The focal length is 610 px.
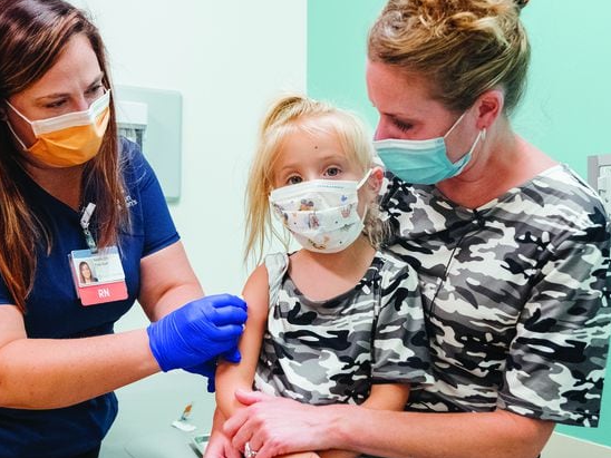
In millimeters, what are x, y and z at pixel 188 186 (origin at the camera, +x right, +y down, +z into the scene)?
(-505, -183, 2624)

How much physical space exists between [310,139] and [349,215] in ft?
0.56

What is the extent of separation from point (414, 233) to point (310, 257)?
0.22 meters

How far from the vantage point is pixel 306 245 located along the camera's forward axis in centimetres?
125

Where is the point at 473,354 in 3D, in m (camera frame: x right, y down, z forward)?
(0.30, 0.23, 1.14)

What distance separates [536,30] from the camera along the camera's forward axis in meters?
1.91

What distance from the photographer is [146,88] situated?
8.11ft

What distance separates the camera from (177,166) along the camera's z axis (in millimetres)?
2560

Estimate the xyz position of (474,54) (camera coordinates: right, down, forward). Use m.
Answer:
(0.28, -0.29, 1.04)

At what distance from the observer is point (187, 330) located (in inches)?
47.0

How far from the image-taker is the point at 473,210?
1.17m

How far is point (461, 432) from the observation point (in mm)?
1060

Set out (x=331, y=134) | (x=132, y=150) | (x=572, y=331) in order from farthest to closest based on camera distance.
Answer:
1. (x=132, y=150)
2. (x=331, y=134)
3. (x=572, y=331)

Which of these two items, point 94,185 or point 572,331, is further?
point 94,185

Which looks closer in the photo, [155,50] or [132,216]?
[132,216]

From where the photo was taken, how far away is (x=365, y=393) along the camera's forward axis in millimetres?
1194

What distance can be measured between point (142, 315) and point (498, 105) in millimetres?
1792

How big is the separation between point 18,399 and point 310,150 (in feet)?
2.39

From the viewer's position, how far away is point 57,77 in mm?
1194

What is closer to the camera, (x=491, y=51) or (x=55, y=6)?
(x=491, y=51)

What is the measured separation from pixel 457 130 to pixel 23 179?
89 centimetres

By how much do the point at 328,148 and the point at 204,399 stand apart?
116cm

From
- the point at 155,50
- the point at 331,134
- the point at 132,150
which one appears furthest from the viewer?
the point at 155,50
